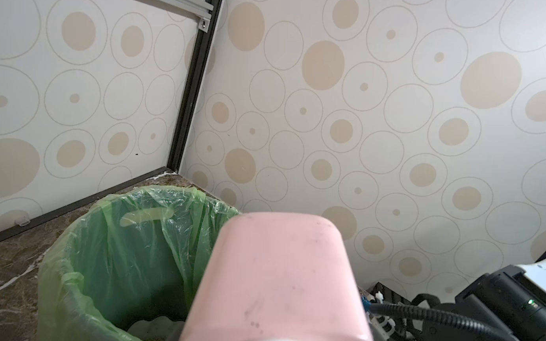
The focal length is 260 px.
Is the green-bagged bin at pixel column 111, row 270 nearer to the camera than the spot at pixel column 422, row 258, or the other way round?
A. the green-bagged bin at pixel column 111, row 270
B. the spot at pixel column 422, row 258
A
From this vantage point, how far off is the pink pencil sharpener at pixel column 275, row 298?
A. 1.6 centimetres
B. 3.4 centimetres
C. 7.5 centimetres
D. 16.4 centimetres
C
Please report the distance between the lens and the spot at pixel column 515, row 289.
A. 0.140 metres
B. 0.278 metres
B
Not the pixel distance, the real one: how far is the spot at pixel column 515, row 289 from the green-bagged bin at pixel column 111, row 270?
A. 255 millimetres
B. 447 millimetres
B
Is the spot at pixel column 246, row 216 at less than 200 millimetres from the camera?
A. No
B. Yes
B
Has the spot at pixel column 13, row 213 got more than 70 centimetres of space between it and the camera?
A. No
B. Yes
A
